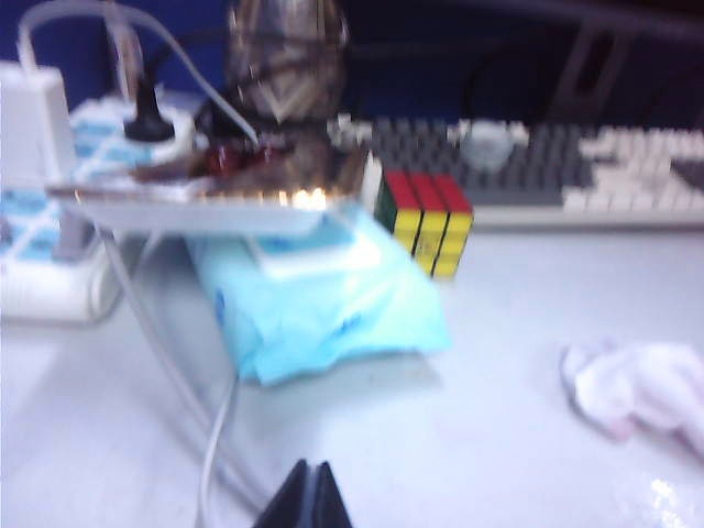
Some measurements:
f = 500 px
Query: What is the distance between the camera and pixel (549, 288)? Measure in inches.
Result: about 14.5 in
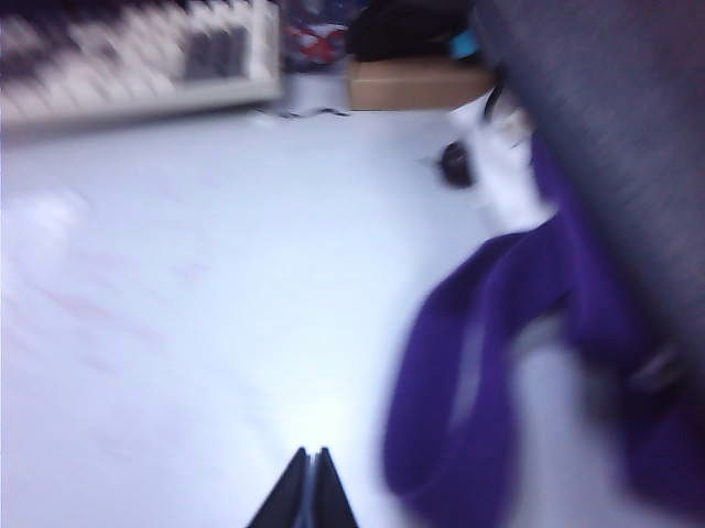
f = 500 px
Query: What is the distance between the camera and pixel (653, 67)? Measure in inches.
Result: about 9.2 in
